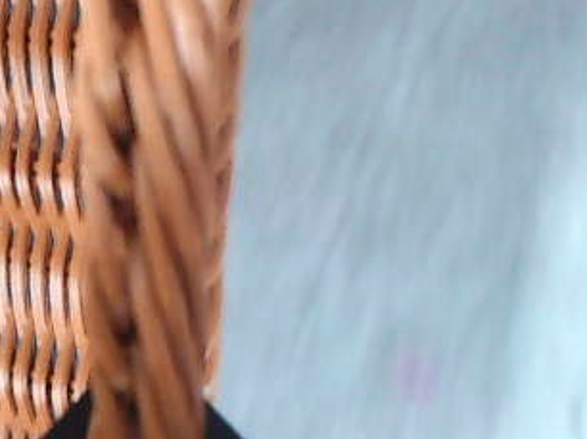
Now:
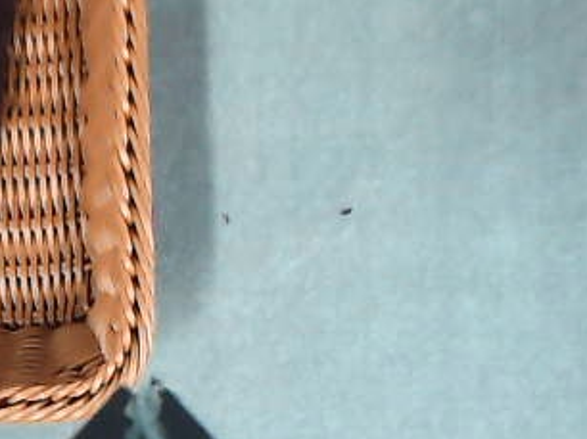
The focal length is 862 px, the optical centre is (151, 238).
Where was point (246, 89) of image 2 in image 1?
out of view
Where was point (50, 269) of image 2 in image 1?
out of view
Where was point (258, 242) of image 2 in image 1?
out of view
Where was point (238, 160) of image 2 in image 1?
out of view
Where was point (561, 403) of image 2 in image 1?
out of view
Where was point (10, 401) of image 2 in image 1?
out of view
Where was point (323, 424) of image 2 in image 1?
out of view
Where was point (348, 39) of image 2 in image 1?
out of view
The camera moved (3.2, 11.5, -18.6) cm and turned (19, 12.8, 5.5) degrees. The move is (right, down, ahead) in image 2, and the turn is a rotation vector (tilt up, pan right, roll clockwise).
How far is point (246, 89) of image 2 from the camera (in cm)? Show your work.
Match in image 1: out of view, so can't triangulate
Depth by eye ≈ 39.3 cm
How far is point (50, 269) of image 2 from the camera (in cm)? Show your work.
Match in image 1: out of view, so can't triangulate
Depth by eye ≈ 38.7 cm
